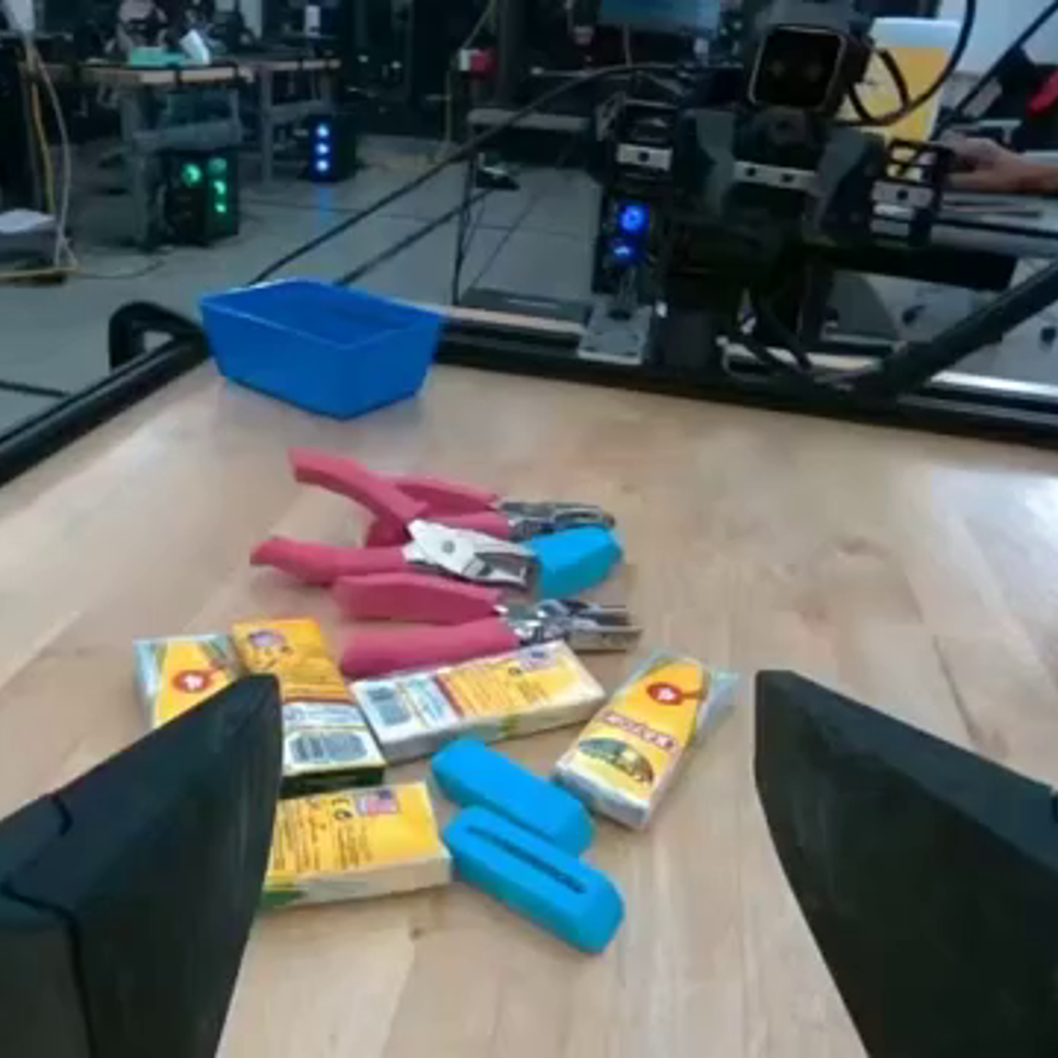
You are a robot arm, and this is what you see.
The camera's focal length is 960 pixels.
Is the measured width of the yellow pack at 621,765 above 2 cm?
[A] No
[B] Yes
B
Centring the blue bin at 318,342 horizontally in the frame: does it need to travel right or left?
[A] right
[B] left
A
Going by the photo, to move the blue bin at 318,342 to where the yellow pack is, would you go right or left?
[A] left
[B] right
B
From the light-blue eraser at 483,780, in which camera directions and by how much does the blue bin at 318,342 lie? Left/right, up/down, forward/back please.
[A] right 9 cm, up 21 cm and forward 29 cm
[B] left 9 cm, down 21 cm and forward 29 cm
[C] left 9 cm, up 21 cm and forward 29 cm
[D] right 9 cm, down 21 cm and forward 29 cm
C
depth relative to the camera, the yellow pack vs the blue bin at 318,342: farther or closer?
[A] farther
[B] closer
B
In the displayed image, does the blue bin at 318,342 lie down or up relative to the yellow pack?
[A] up
[B] down
A
